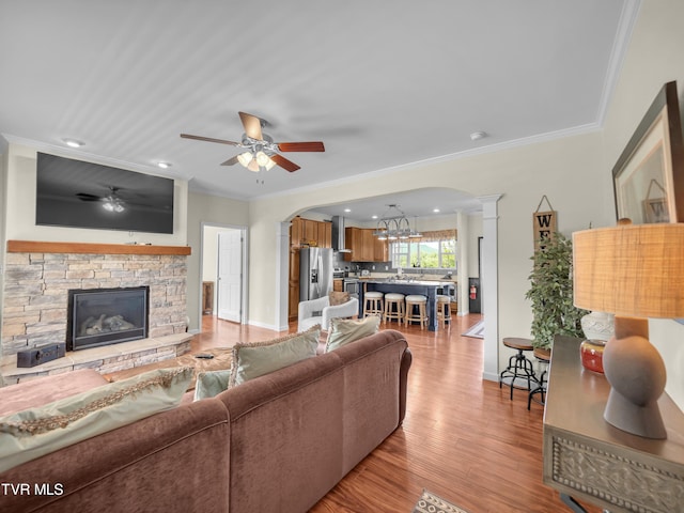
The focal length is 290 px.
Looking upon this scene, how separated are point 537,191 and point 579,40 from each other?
5.27ft

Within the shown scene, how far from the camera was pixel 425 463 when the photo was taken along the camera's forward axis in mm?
1979

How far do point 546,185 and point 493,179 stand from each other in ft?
1.74

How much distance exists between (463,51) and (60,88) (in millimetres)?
3077

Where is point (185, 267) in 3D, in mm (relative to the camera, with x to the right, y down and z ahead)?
(-2512, 180, 4703)

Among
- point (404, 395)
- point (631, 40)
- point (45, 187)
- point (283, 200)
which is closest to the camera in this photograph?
point (631, 40)

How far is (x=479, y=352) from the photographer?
4344 mm

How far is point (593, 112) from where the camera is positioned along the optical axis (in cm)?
265

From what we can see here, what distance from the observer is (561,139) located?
3027mm

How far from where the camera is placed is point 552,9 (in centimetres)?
160

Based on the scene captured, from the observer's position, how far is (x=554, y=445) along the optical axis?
35.7 inches

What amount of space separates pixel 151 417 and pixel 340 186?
417 centimetres

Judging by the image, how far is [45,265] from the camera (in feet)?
11.4

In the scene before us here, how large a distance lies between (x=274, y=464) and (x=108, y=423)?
0.73 m

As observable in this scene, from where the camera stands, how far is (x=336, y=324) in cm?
218

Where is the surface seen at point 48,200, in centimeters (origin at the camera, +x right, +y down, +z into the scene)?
(-353, -67, 352)

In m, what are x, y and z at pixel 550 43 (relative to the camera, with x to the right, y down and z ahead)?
(1.32, -1.35, 1.85)

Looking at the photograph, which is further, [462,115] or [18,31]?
[462,115]

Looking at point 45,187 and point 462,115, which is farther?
point 45,187

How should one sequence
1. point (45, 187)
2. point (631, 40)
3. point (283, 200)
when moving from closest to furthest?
1. point (631, 40)
2. point (45, 187)
3. point (283, 200)

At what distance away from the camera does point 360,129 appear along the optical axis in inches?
119

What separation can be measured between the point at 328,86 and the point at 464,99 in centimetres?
115

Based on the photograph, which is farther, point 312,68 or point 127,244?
point 127,244
